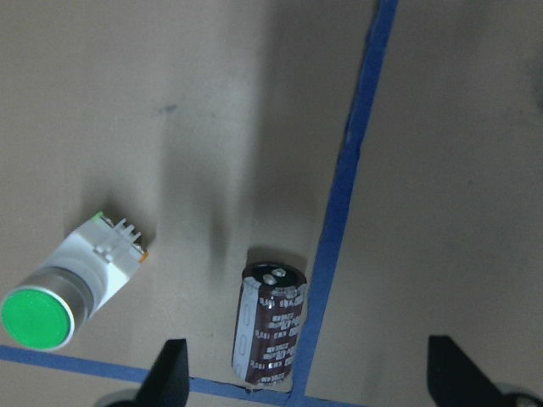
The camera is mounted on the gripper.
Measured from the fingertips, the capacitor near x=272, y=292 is 2.5 centimetres away.
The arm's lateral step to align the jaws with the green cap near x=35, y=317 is 9.8 centimetres left.
